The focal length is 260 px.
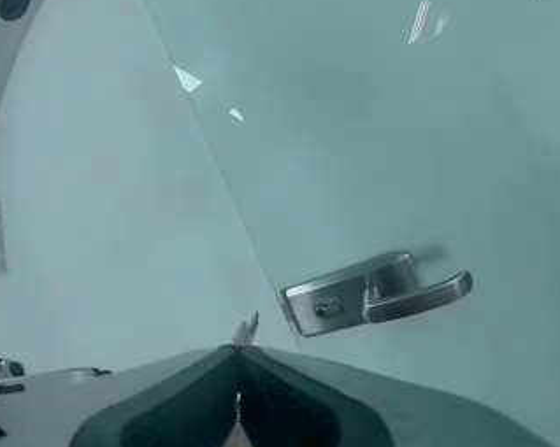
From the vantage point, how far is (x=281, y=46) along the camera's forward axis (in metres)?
0.339

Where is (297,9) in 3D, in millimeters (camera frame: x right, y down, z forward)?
(37, -311, 325)

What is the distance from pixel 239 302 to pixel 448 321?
0.337 m

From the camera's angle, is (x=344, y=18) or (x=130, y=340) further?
(x=130, y=340)

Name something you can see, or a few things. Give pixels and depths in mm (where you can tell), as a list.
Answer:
- key (243, 328)
- door lock (346, 298): 324 mm
- lever handle (422, 302): 246 mm

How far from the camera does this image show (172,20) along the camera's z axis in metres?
0.401

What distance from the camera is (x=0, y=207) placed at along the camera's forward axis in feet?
3.707

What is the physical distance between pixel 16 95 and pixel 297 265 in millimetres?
1597

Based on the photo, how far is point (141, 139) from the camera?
20.60 inches

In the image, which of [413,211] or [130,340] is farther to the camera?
[130,340]

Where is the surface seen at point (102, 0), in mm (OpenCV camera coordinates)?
(-502, -674, 528)

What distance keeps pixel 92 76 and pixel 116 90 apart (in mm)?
160

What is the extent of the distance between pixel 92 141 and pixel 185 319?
556 mm

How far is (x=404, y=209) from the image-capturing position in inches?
12.50

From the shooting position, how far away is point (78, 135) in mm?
639

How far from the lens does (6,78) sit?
0.948 meters

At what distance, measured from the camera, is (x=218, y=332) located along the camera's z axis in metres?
0.512
